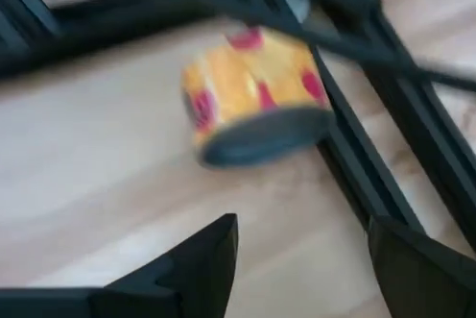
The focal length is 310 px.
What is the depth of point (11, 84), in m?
0.15
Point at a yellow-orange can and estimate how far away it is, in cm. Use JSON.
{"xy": [258, 104], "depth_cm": 10.6}
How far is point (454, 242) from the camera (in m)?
0.18
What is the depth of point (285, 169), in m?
0.18
